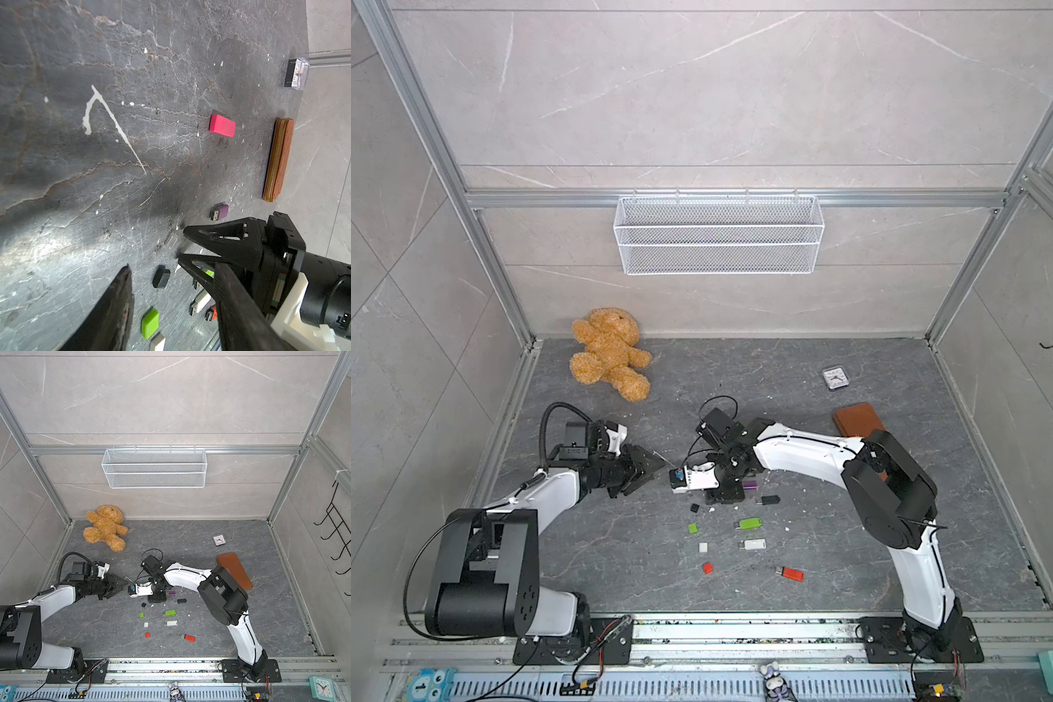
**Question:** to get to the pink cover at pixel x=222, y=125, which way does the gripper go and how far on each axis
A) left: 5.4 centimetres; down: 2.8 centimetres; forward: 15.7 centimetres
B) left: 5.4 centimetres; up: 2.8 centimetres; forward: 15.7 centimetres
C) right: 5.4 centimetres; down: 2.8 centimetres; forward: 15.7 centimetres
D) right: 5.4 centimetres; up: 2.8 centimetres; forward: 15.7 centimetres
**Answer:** D)

